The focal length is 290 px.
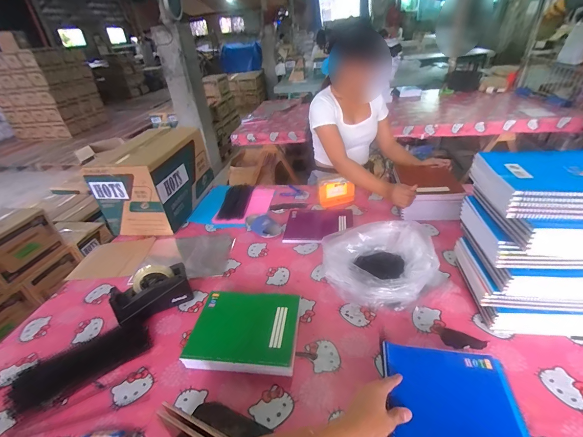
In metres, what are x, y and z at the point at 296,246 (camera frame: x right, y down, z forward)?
(0.017, 0.100, 1.039)

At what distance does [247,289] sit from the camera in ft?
2.888

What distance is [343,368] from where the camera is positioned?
646 mm

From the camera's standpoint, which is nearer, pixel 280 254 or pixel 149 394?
pixel 149 394

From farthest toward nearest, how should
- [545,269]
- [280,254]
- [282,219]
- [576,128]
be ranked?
[576,128], [282,219], [280,254], [545,269]

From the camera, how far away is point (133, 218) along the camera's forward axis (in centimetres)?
114.9

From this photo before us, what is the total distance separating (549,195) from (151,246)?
3.835ft

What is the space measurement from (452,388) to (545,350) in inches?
11.53

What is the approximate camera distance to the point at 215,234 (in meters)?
1.191

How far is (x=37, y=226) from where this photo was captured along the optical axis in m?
1.953

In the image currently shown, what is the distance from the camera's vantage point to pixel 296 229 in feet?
3.661

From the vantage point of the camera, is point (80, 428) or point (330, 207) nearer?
point (80, 428)

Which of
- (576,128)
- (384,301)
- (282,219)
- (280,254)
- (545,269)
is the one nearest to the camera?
(545,269)

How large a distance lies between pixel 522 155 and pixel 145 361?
3.268ft

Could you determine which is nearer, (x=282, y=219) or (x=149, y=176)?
(x=149, y=176)

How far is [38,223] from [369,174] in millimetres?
2123

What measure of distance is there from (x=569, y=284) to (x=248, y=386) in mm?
699

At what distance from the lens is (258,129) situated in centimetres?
261.9

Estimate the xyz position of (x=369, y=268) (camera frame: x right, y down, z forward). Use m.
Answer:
(0.235, 0.151, 0.883)

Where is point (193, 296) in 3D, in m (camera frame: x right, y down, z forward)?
(-0.290, 0.232, 0.861)

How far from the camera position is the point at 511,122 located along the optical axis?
2.098 m

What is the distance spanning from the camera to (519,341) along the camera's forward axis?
663 millimetres

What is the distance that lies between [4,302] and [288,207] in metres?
1.798
